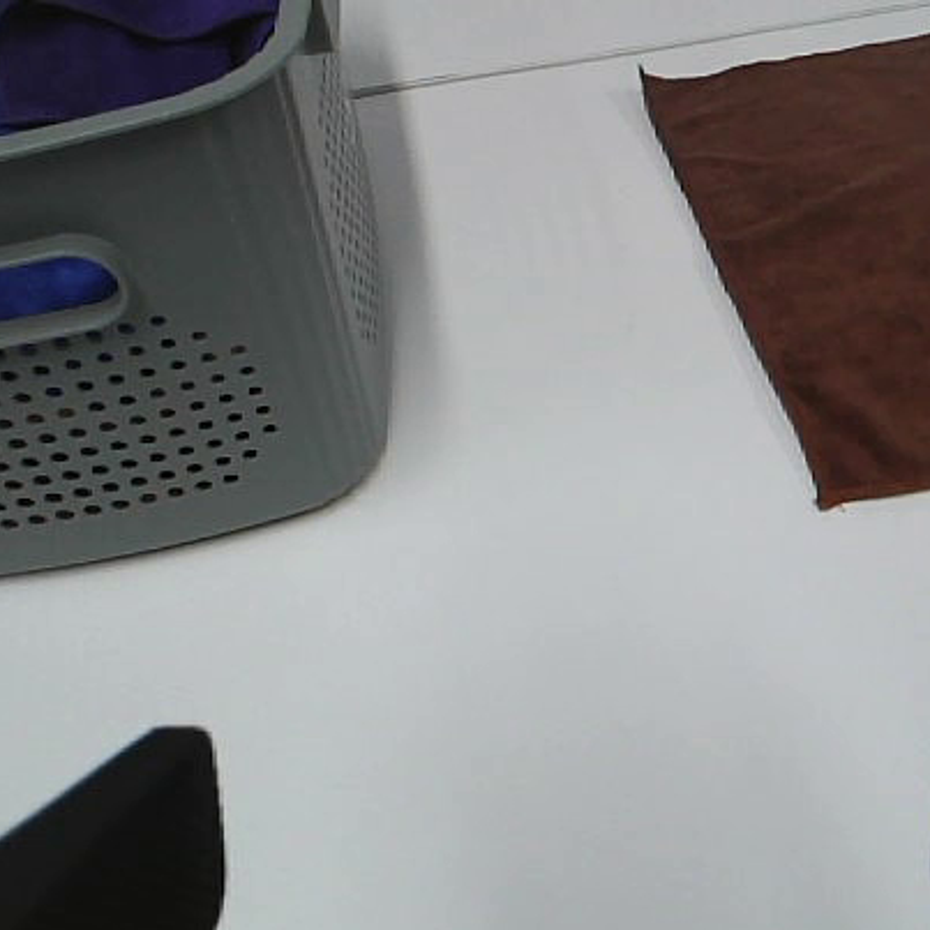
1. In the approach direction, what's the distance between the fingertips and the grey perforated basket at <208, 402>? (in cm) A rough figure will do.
Close to 29cm.
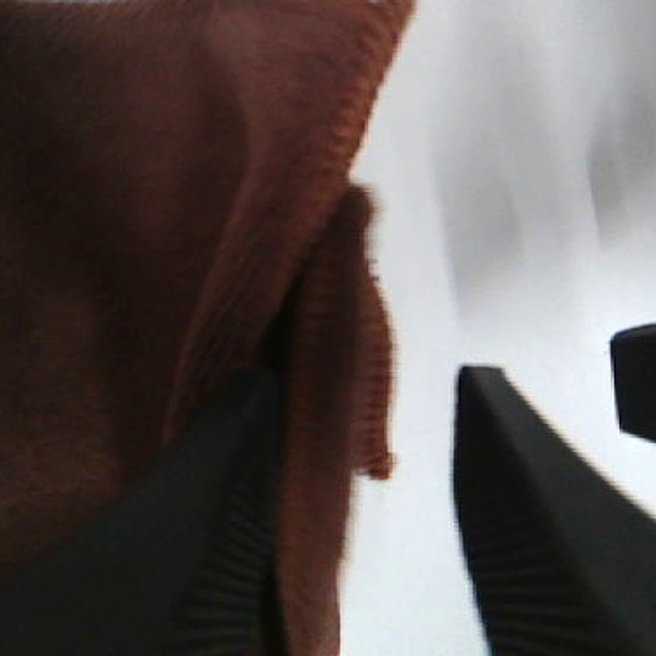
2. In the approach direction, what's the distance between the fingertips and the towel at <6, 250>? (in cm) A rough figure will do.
Close to 6cm.
